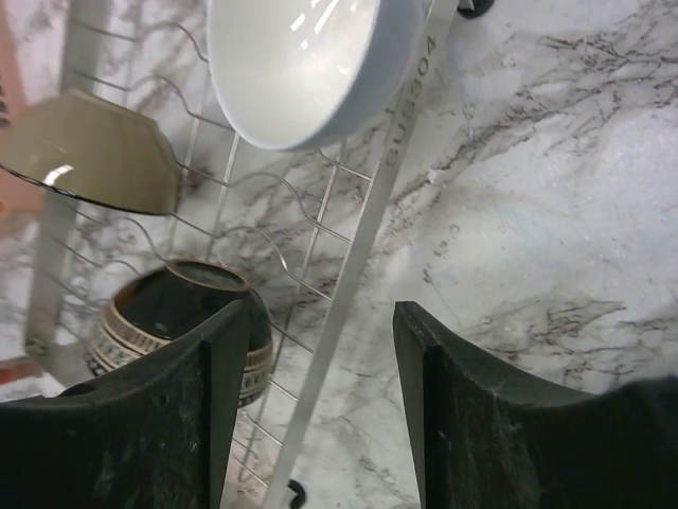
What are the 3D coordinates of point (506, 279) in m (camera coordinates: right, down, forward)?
(0.100, 0.014, 0.252)

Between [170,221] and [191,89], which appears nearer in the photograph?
[191,89]

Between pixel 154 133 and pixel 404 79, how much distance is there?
0.609ft

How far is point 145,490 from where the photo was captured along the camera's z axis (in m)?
0.071

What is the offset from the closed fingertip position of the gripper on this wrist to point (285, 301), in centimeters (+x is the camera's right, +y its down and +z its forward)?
(-3.7, 1.8, 18.1)

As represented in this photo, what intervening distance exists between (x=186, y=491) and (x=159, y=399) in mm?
26

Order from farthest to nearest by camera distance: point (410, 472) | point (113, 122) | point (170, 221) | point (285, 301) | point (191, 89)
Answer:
point (170, 221) → point (191, 89) → point (285, 301) → point (410, 472) → point (113, 122)

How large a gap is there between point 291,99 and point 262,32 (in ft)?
0.131

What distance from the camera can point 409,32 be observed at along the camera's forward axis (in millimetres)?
159

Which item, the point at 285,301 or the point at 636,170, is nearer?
the point at 636,170

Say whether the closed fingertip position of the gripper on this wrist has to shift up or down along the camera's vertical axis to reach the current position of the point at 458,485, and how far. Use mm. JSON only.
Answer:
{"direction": "down", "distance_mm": 26}

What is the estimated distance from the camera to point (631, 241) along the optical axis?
22.1cm

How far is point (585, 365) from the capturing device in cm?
23.6

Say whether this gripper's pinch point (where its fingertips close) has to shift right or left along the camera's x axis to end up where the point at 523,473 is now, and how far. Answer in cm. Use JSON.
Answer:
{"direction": "right", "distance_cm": 3.2}

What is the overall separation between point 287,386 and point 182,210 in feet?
0.593

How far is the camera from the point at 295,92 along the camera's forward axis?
20.6cm

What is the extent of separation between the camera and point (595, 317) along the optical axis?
9.14 inches

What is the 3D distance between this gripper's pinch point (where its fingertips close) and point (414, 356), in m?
0.046

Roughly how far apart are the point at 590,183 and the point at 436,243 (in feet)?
0.302

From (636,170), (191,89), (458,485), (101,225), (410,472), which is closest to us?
(458,485)

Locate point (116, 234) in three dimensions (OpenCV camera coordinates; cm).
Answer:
(-22.9, -2.2, 42.2)

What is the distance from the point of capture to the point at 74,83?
33.9 cm

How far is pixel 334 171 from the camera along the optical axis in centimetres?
30.0

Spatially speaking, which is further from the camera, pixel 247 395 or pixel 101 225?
pixel 101 225

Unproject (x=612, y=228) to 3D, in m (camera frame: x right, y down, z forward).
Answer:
(0.148, -0.015, 0.225)

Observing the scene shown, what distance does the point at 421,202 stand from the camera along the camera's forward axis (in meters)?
0.273

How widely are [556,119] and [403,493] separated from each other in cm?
26.7
